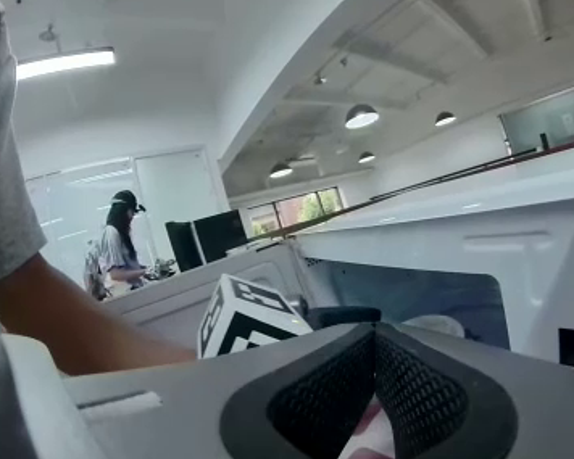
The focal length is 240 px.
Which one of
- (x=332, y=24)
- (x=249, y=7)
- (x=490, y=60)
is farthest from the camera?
(x=490, y=60)

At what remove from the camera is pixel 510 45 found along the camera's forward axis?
9.423ft

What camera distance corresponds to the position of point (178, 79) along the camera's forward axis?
320.6cm

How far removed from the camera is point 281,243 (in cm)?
35.3

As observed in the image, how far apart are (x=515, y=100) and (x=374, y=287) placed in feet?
20.315

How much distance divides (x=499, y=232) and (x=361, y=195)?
20.660 ft

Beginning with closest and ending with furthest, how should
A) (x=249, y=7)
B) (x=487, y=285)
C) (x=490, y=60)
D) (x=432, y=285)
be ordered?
1. (x=487, y=285)
2. (x=432, y=285)
3. (x=249, y=7)
4. (x=490, y=60)

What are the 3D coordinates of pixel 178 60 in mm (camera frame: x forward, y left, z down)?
(3134, 1733, -2306)

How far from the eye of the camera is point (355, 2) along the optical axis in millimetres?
1019

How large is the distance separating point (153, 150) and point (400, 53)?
4.445 m

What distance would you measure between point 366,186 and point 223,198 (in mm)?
3857

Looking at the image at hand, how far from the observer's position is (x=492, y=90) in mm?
3573

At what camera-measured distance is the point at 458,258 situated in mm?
101

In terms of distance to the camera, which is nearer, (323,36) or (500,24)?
(323,36)

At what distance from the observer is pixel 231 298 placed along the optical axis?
0.178m

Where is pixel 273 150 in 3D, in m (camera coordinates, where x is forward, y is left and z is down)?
(5.889, 0.389, -1.889)

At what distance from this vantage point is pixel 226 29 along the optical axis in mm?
2467

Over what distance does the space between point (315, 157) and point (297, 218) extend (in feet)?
5.236

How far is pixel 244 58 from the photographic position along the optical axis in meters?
2.235

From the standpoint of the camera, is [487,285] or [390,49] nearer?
[487,285]

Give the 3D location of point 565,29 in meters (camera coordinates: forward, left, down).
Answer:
(1.696, -5.185, -4.070)

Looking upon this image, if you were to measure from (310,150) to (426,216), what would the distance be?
6206 millimetres

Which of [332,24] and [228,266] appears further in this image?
[332,24]
